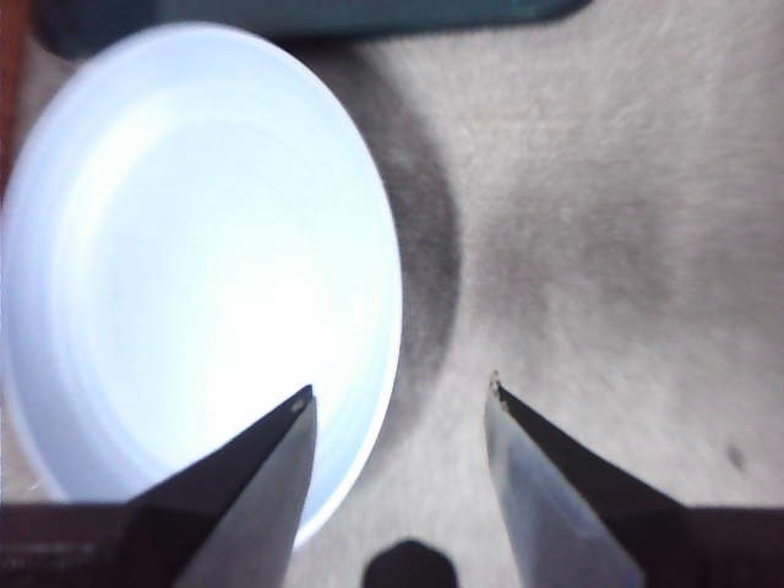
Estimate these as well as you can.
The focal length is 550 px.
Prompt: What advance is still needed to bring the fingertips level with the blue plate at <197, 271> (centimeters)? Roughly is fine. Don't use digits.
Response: Eleven centimetres.

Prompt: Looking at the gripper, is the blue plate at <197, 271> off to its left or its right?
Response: Left.

